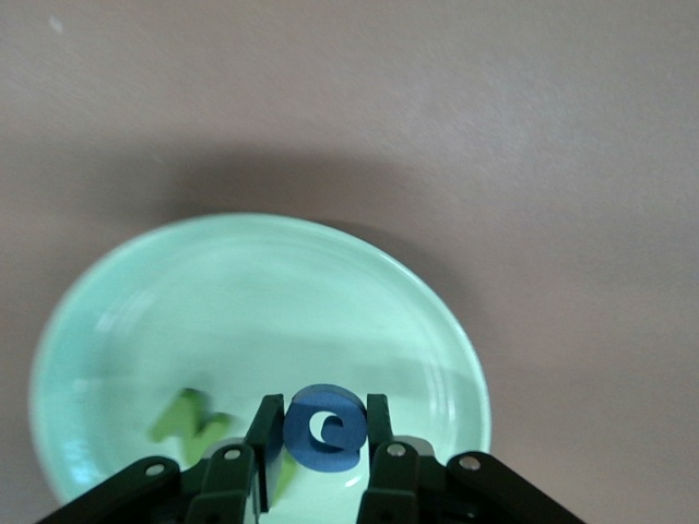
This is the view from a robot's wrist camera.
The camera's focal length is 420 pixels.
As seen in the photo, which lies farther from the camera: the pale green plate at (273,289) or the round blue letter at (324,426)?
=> Depth comparison of the pale green plate at (273,289) and the round blue letter at (324,426): the farther is the pale green plate.
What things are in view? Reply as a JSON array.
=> ["pale green plate", "blue letter", "green letter", "black gripper", "plain greyish-brown surface"]
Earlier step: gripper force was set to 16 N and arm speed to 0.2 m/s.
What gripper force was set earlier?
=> 16 N
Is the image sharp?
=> No, it looks soft and somewhat blurry.
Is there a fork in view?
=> No, there is no fork in view.
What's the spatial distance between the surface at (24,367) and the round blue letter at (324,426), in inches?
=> In the real scene, the surface at (24,367) and the round blue letter at (324,426) are separated by 6.5 inches, point to point.
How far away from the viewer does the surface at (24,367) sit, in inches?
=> Relative to the camera, the surface at (24,367) sits at a depth of 8.2 inches.
